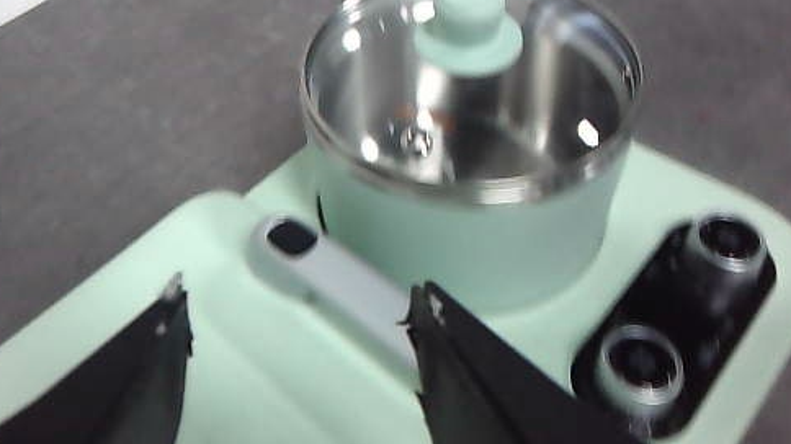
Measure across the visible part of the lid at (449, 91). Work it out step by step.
Actual size ~ 15.8 cm
Opposite edges: (308, 124), (633, 50)
Apparent size = sqrt((633 - 308)**2 + (124 - 50)**2) = 333 px
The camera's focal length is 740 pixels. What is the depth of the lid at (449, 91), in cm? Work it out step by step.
Distance = focal length * actual size / apparent size = 740 * 15.8 / 333 = 35.1 cm
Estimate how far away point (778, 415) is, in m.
0.366
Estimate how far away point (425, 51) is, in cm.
34.2
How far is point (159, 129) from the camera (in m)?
0.562
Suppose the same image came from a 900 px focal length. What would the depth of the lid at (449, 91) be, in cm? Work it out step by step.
Distance = focal length * actual size / apparent size = 900 * 15.8 / 333 = 42.7 cm
